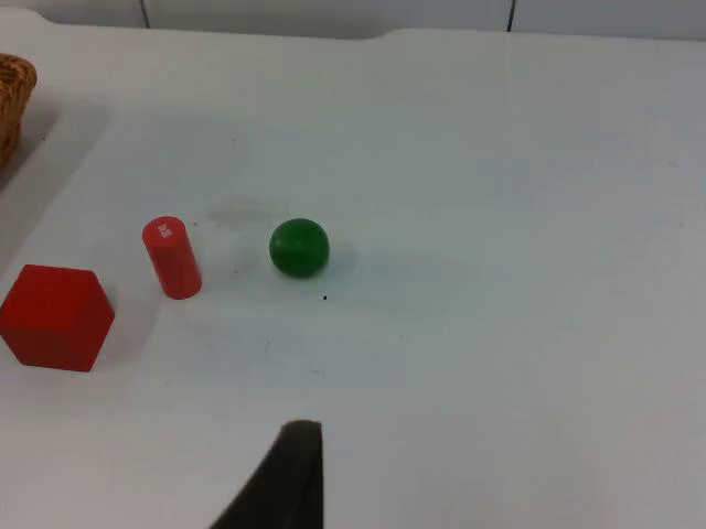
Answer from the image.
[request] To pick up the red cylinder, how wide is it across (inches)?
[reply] 1.1
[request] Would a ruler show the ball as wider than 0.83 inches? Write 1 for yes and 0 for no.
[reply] 1
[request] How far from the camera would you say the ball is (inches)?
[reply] 19.1
